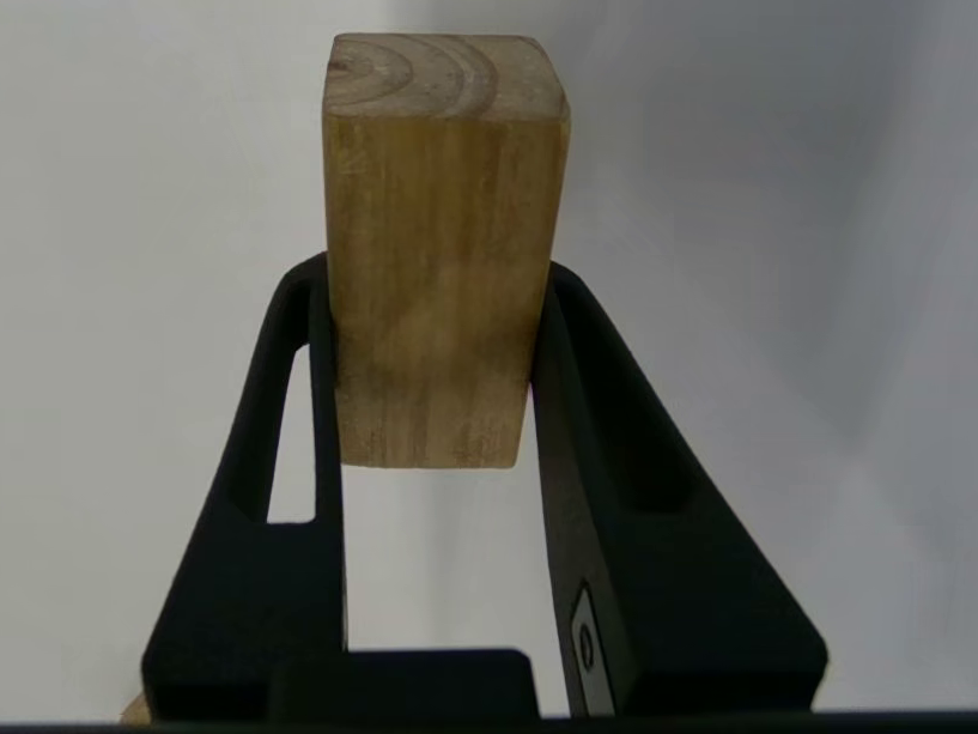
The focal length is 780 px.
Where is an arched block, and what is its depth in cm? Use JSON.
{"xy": [447, 244], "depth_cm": 9.9}
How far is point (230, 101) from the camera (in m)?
0.17
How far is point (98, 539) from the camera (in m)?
0.27
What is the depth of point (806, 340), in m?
0.17
